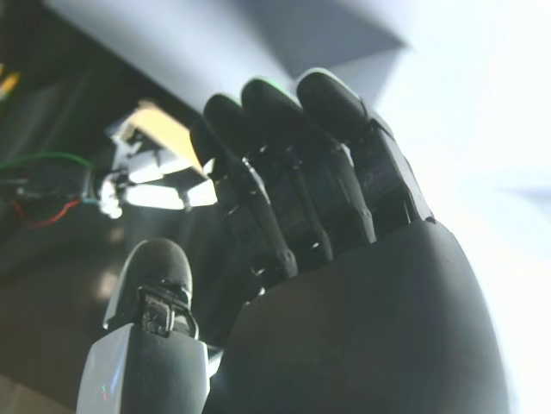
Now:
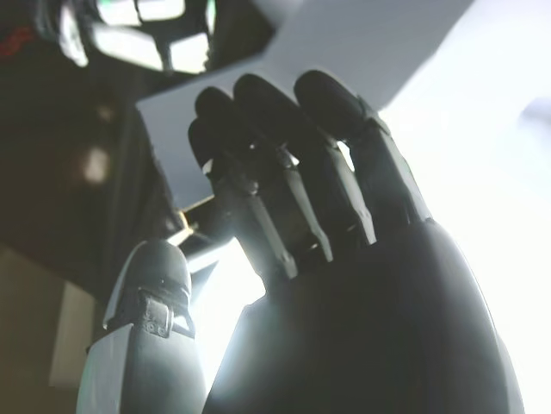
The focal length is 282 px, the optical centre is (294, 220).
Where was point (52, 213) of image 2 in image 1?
[60, 343]
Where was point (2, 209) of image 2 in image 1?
[12, 346]
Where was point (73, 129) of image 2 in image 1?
[81, 260]
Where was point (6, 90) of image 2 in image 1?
[23, 237]
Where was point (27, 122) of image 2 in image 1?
[40, 260]
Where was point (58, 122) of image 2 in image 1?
[68, 257]
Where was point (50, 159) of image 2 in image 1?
[59, 291]
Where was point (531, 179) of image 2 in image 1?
[483, 245]
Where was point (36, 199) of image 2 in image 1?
[45, 332]
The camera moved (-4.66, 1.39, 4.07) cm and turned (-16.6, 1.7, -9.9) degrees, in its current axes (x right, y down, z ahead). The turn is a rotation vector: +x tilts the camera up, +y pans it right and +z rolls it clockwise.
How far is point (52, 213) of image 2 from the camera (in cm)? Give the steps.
Match in image 1: (60, 343)
Lens distortion: small
Without the rotation = (60, 343) rotated by (16.6, -1.7, 9.9) degrees = (50, 217)
Disparity in y = 217 - 213 = 4 px, too small to triangulate
Estimated depth ≈ 78.4 cm
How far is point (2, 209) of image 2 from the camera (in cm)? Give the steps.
Match in image 1: (12, 346)
Lens distortion: too large to triangulate
Estimated depth ≈ 73.9 cm
